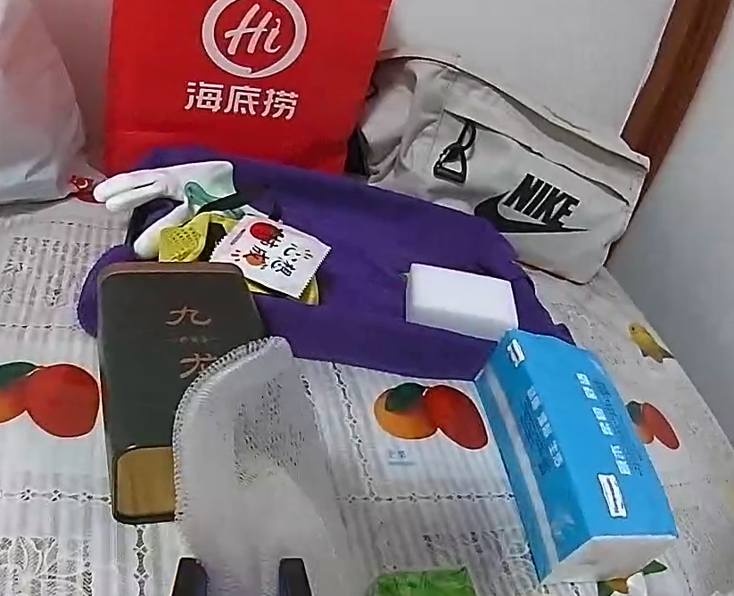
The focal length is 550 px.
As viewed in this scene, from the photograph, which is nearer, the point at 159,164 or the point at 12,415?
the point at 12,415

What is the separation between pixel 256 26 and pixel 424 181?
21.5 centimetres

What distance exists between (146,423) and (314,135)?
1.208ft

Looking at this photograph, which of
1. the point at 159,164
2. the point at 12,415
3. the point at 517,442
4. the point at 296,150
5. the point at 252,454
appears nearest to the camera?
the point at 252,454

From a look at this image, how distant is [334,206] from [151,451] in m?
0.355

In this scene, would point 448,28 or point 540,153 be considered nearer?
point 540,153

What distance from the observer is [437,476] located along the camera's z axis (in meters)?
0.312

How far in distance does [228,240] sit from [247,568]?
261mm

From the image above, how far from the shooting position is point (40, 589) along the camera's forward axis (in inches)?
6.88

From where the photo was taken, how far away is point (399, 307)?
16.77 inches

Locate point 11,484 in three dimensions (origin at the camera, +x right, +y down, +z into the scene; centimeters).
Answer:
(-16.7, 8.2, 20.7)

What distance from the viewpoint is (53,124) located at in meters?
0.370

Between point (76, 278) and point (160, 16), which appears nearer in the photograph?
point (76, 278)

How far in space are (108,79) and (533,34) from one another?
518 millimetres

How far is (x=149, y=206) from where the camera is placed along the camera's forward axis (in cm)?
36.5

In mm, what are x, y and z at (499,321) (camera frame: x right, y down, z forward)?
(97, 13, 392)

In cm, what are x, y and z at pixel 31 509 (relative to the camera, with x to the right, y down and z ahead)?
(-15.2, 9.2, 20.2)

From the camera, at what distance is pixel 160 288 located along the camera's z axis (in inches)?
10.20

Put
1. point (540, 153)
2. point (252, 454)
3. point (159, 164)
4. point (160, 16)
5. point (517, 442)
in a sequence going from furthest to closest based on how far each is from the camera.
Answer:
point (540, 153), point (159, 164), point (160, 16), point (517, 442), point (252, 454)

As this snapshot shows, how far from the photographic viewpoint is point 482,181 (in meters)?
0.535

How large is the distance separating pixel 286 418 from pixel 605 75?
788mm

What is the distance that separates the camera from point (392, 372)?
14.51 inches

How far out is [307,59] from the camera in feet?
1.476
